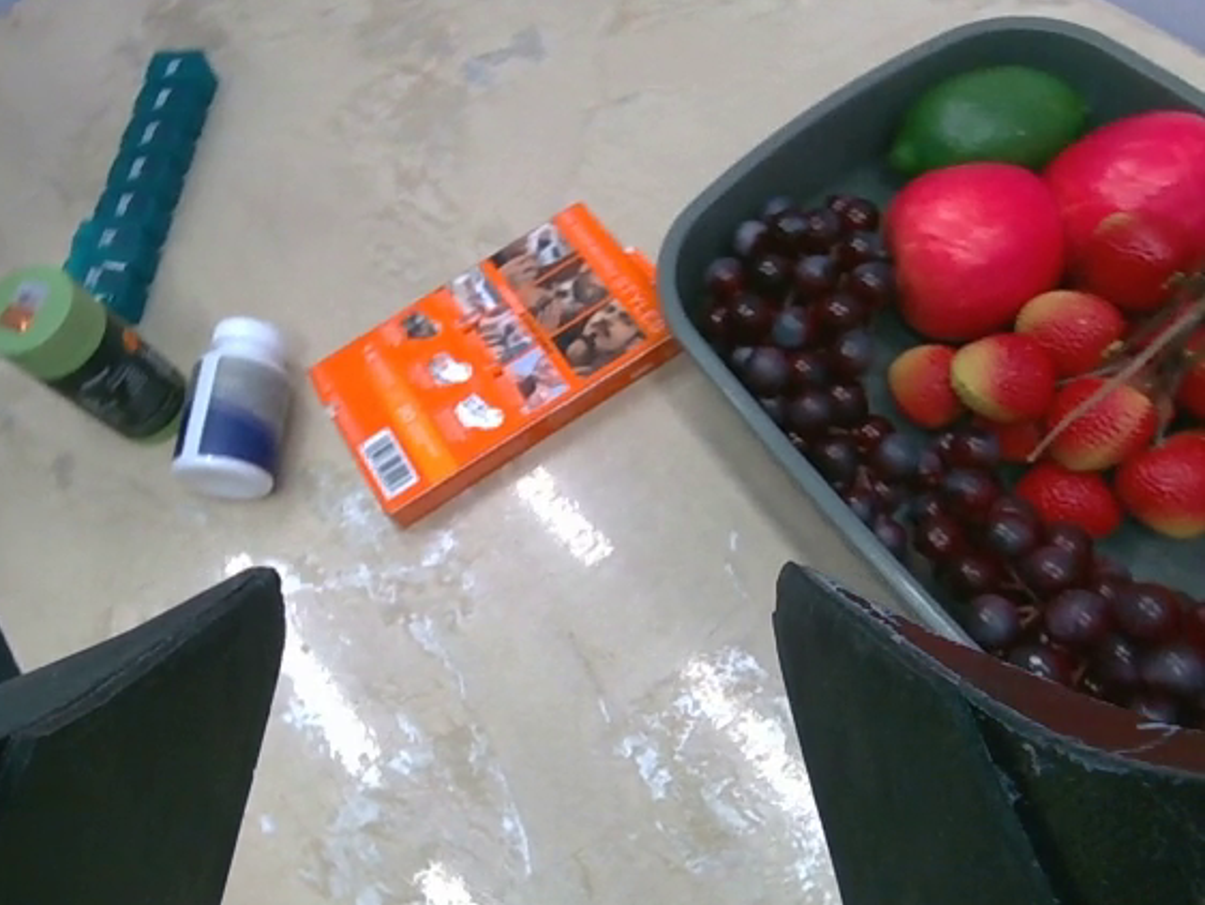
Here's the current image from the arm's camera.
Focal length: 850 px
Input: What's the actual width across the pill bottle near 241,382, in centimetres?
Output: The pill bottle near 241,382: about 4.7 cm.
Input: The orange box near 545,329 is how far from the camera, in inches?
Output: Maybe 17.0 in.
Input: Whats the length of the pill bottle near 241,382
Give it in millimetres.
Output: 94 mm end to end.
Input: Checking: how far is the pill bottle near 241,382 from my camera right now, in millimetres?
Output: 425 mm or so.
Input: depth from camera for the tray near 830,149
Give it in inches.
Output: Looks like 16.5 in.
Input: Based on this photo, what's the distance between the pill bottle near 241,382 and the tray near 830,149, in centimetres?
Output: My estimate is 31.9 cm.
